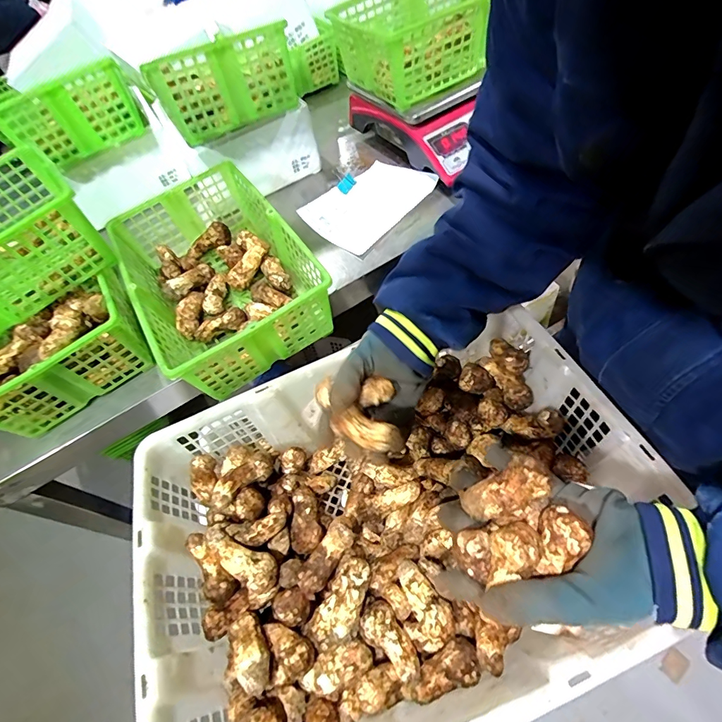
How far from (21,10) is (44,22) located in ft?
1.970

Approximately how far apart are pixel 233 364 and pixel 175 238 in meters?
0.309

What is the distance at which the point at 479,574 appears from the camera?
0.972 feet

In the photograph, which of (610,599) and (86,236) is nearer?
(610,599)

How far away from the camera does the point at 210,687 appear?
374 millimetres

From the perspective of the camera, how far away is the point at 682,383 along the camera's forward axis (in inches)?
11.62

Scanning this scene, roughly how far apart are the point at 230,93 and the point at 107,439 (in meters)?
0.516

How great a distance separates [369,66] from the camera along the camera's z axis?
64.5 centimetres

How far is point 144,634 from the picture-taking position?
1.137 feet

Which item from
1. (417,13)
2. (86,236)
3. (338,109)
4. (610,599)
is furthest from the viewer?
(338,109)

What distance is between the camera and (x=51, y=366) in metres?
0.462

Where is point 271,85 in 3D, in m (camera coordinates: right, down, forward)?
(-0.132, -0.403, 0.586)

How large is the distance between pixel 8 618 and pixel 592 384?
1731mm

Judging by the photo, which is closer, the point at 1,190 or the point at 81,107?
the point at 1,190

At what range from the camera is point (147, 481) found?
0.432 metres

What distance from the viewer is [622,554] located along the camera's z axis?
0.837ft

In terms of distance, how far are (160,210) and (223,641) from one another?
58.3 centimetres

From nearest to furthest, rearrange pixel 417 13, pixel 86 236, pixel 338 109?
pixel 86 236
pixel 417 13
pixel 338 109

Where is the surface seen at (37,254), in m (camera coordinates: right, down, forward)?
(-0.375, -0.124, 0.463)

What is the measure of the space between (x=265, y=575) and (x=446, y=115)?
26.63 inches

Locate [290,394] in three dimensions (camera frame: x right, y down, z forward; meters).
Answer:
(-0.084, 0.040, 0.480)

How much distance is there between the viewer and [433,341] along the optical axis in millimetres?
401

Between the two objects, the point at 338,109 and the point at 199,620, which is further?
the point at 338,109
